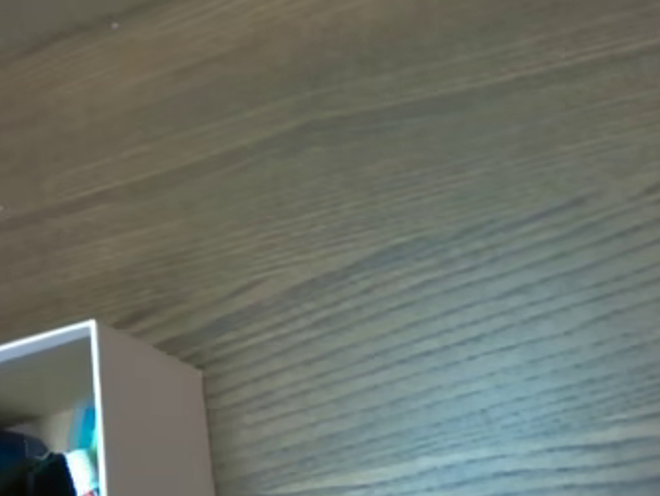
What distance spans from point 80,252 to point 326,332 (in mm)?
180

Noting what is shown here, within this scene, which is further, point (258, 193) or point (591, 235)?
point (258, 193)

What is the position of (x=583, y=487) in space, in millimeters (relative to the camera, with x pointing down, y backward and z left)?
(113, -295, -120)

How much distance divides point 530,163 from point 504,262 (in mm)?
64

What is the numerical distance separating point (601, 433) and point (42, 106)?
0.442 m

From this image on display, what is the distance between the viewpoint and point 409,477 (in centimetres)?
31.9

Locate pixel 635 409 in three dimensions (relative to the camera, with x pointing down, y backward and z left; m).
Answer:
(0.078, -0.302, -0.149)

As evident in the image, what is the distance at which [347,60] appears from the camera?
1.427 feet

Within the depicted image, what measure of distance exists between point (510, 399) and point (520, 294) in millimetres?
57

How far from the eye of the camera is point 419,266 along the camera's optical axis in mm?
362

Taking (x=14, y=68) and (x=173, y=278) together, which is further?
(x=14, y=68)

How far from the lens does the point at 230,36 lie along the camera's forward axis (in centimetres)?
47.3

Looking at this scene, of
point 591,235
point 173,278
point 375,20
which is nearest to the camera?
point 591,235

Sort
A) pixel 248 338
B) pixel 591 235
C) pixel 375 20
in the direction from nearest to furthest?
pixel 591 235, pixel 248 338, pixel 375 20

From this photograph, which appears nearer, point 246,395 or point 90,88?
point 246,395

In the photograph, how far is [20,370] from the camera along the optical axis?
0.314 meters

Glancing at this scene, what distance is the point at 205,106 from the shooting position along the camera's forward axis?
17.80 inches

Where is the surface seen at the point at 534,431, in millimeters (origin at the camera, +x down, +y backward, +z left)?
(91, -311, -101)

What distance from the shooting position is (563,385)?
1.035 feet

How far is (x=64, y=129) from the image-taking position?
47.9cm

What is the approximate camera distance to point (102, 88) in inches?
19.12

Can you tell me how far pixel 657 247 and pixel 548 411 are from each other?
10.6cm

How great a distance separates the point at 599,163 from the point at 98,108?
0.348 metres
